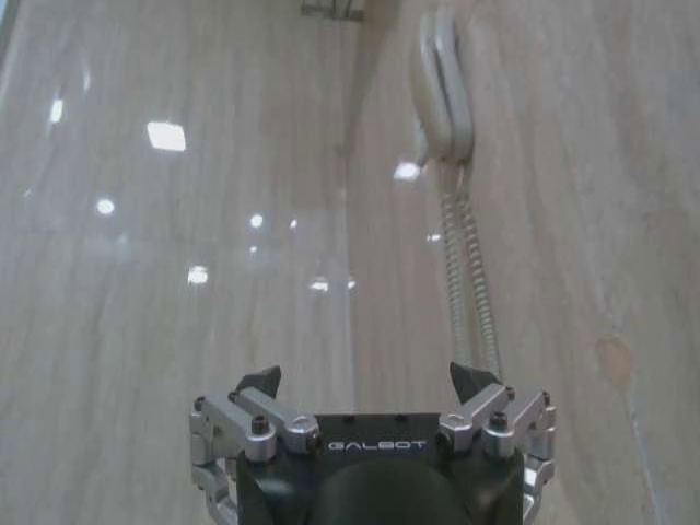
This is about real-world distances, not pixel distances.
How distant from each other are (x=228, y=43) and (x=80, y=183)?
2.008 feet

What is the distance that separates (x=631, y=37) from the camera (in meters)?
0.308

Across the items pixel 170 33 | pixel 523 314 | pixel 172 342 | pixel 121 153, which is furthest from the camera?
pixel 170 33

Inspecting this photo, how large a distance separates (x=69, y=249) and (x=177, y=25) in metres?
0.695

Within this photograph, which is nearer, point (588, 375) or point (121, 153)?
point (588, 375)

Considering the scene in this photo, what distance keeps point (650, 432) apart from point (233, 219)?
1069 mm

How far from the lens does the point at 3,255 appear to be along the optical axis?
0.927 metres

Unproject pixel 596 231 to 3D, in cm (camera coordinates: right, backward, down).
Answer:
(23.3, -33.6, -2.6)

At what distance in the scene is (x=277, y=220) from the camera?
1167 millimetres

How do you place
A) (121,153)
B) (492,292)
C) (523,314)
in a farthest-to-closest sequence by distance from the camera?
(121,153) → (492,292) → (523,314)

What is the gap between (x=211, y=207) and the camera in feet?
3.662

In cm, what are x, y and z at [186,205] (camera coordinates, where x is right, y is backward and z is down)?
(-51.7, -109.7, -14.5)

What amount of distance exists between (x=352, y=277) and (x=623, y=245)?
87.3 cm

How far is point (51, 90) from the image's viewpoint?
107.7 cm

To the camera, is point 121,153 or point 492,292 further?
point 121,153

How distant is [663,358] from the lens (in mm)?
277

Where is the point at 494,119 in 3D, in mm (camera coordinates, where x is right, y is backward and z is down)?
(195, -485, -152)

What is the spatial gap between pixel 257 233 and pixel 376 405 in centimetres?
55.2

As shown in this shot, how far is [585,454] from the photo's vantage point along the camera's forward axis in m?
0.339

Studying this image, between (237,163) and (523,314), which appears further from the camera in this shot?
(237,163)

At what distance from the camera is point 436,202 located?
64.1 cm

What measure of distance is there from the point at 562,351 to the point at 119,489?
974 millimetres

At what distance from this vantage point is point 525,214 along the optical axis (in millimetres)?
424
